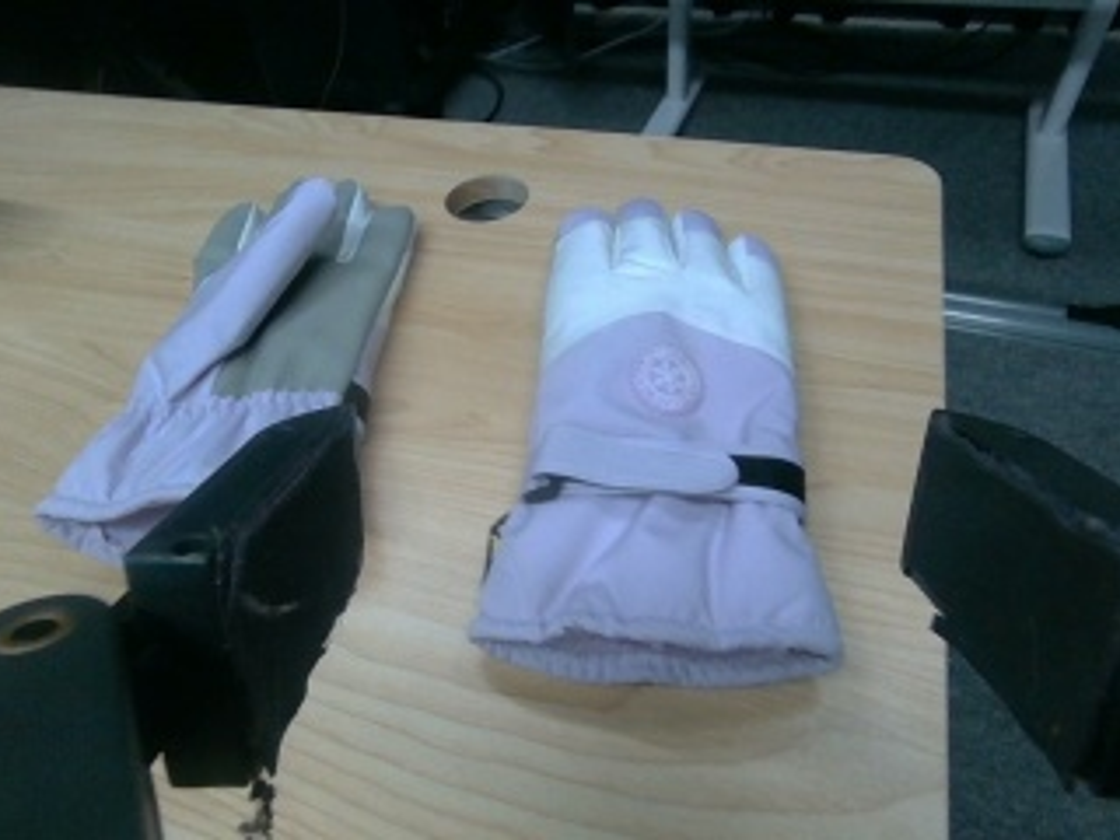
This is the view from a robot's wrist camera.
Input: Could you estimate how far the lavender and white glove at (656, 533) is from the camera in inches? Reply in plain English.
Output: That's 9.7 in.
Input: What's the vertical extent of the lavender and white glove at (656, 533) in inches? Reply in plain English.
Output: Its top is 1.6 in up.
